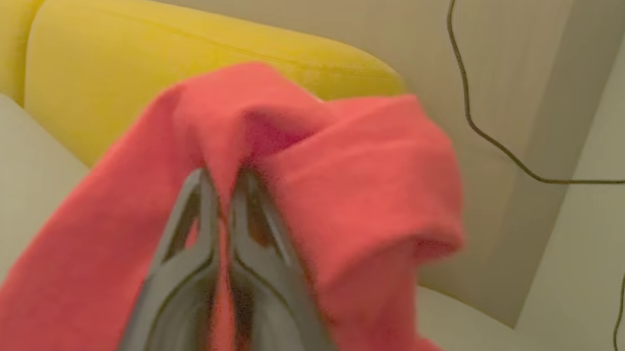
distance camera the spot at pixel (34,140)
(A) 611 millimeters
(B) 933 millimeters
B

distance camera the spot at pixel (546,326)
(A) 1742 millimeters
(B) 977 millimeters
B

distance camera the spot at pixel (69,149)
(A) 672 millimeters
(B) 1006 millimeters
B

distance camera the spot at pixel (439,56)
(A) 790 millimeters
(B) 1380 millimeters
A

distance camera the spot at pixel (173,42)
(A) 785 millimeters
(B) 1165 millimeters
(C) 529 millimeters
A

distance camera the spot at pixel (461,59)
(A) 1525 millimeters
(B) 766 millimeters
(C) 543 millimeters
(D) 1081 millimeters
B

